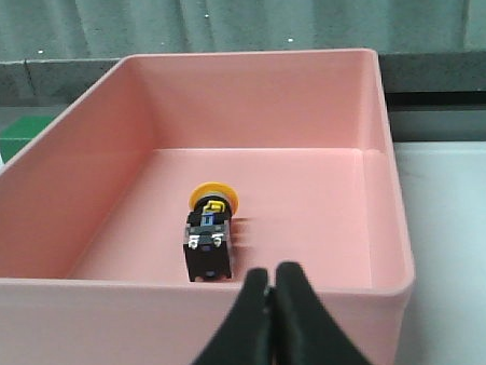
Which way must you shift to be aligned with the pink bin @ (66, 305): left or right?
left
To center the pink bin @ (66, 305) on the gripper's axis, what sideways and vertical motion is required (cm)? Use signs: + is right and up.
-9.5, -7.3
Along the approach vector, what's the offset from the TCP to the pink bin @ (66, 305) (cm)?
10.2
